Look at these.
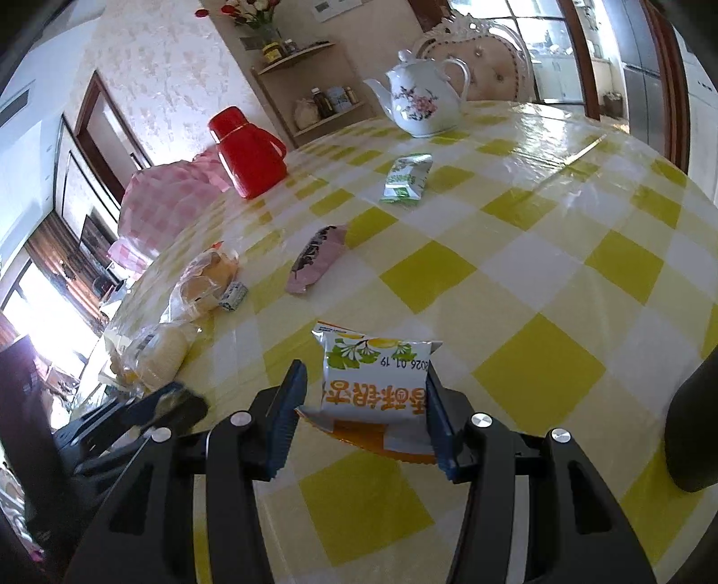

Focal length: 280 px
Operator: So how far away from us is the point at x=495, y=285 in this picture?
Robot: 6.5 in
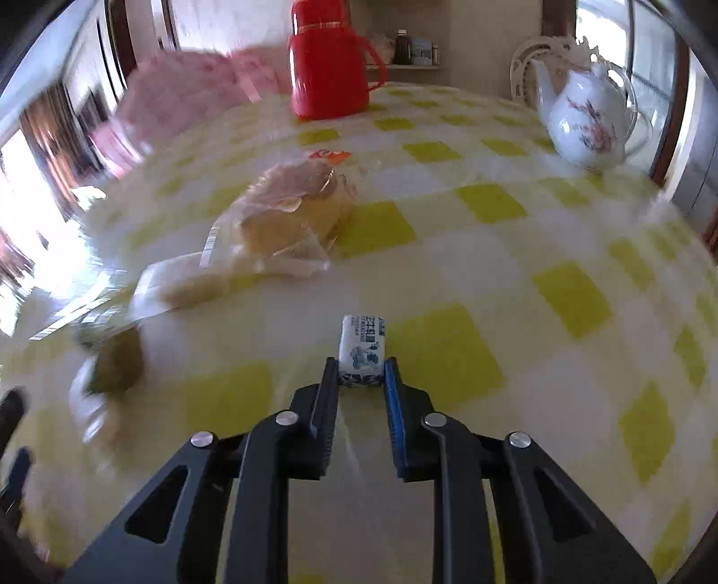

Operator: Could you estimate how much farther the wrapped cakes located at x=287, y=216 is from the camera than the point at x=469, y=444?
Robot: 3.2 in
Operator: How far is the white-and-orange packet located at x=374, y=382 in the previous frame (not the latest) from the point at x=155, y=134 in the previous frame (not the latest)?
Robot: 74.6 in
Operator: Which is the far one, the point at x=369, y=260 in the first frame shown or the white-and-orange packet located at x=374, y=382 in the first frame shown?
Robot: the point at x=369, y=260 in the first frame shown
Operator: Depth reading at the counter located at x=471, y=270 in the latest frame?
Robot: 6.5 in
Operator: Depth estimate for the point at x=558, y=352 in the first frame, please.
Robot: 4.6 in
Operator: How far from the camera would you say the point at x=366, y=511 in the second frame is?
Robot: 3.5 in
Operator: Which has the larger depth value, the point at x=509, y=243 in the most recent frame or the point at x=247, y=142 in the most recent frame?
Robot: the point at x=247, y=142 in the most recent frame
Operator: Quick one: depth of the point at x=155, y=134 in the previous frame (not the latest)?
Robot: 43.2 in
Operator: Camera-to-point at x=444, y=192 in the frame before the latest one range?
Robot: 10.5 in
